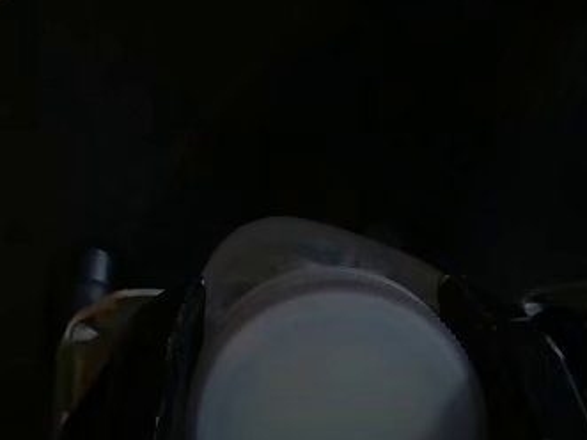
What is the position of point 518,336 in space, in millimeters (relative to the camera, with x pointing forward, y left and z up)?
(88, -28, -14)

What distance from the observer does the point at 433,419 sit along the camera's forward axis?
3.29 inches

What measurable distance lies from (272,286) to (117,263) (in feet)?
1.608

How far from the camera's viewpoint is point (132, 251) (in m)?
0.561

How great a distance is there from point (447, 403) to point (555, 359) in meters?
0.014

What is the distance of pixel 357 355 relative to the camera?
0.275 feet

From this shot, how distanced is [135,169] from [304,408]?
49.7cm

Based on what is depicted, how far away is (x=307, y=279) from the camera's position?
0.085m

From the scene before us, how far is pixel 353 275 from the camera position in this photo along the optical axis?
8.6cm

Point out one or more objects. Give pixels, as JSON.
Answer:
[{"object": "clear lidded cup", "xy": [337, 421]}]

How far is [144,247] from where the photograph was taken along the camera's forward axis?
56.6 centimetres

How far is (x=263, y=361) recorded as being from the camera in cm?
8.3

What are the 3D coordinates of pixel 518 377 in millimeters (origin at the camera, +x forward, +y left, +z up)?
(82, -26, -18)

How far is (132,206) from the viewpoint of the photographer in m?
0.560
